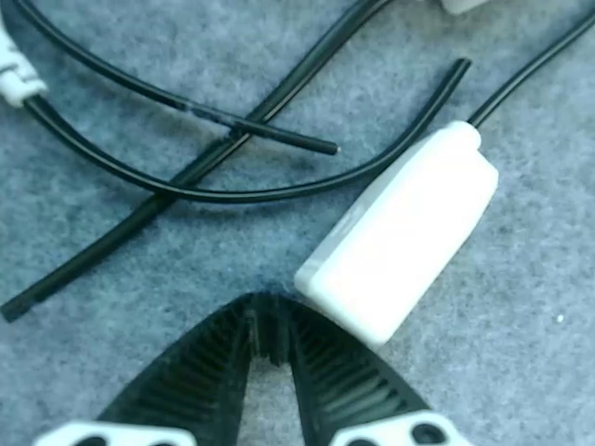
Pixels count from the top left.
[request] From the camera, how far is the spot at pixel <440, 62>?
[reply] Roughly 4.4 inches.
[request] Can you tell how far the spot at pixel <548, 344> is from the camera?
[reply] Roughly 4.8 inches.
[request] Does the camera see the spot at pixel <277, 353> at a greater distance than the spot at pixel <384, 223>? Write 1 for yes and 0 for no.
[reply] 1
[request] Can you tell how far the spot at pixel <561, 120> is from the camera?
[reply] Roughly 4.5 inches.
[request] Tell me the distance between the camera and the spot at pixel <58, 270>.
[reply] Roughly 4.2 inches.
